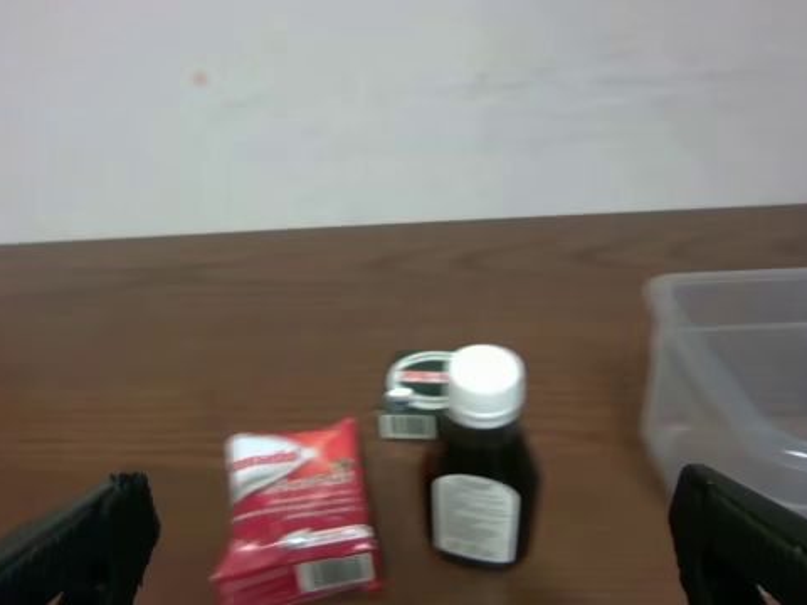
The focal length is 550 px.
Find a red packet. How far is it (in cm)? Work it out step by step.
Pixel: (298, 530)
Endpoints: (230, 524), (368, 505)
Size in the image = √((368 - 230)² + (524 - 505)²) = 139 px
Actual size ≈ 6.3 cm
Depth = focal length × actual size / size in the image = 550 × 6.3 / 139 = 24.9 cm
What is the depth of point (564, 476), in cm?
30.5
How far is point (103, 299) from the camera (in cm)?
50.8
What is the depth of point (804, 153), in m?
0.577
